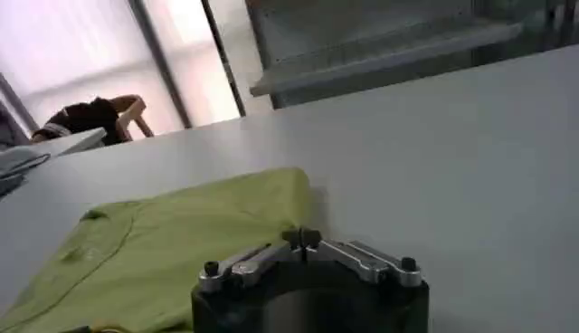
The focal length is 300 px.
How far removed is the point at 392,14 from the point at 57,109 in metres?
2.250

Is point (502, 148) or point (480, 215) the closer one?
point (480, 215)

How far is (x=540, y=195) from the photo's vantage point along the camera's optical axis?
8.80 inches

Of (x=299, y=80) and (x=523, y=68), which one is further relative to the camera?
(x=299, y=80)

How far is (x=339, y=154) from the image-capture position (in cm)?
36.6

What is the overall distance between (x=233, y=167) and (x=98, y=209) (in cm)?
17.3

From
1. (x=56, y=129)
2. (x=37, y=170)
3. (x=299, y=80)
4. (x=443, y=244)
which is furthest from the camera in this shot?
(x=56, y=129)

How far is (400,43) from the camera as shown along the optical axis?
1088 millimetres

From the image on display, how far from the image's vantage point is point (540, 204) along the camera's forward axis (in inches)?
8.46

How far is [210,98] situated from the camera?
1.832 meters

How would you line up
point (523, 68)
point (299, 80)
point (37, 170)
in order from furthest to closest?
1. point (299, 80)
2. point (37, 170)
3. point (523, 68)

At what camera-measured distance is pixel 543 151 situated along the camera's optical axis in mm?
266

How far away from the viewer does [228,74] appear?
3.325 feet

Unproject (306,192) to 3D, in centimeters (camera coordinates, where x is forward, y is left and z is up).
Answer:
(29.8, -1.3, -2.0)

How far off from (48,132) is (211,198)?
5.783ft

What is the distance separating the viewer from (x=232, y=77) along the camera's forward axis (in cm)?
102.0

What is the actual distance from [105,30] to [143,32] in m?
0.267

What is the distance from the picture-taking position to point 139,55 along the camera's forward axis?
1.791m

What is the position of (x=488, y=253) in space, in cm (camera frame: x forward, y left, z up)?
(19.2, -12.7, -5.3)

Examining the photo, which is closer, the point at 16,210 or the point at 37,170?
the point at 16,210

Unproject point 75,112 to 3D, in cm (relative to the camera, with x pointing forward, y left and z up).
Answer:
(169.4, 124.3, 34.1)

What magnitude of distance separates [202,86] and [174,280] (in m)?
1.741

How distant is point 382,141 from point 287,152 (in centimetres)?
12.5
